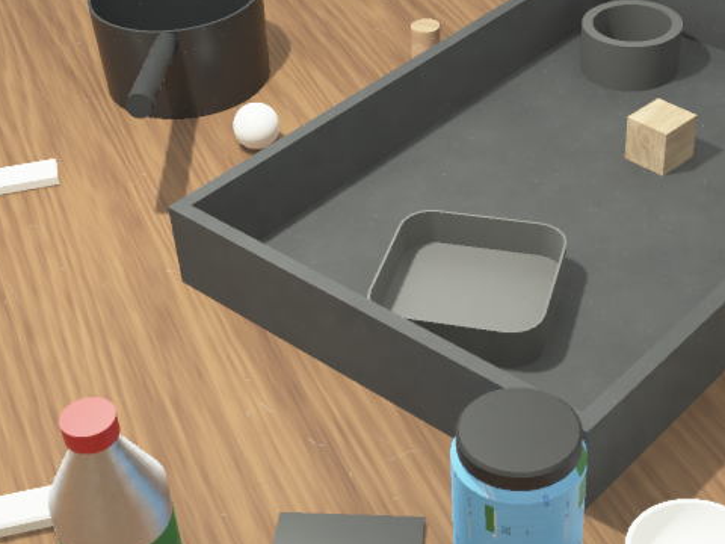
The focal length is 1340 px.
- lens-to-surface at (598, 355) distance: 100 centimetres.
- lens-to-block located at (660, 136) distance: 116 centimetres.
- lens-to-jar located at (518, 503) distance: 74 centimetres.
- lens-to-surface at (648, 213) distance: 113 centimetres.
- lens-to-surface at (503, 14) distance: 128 centimetres.
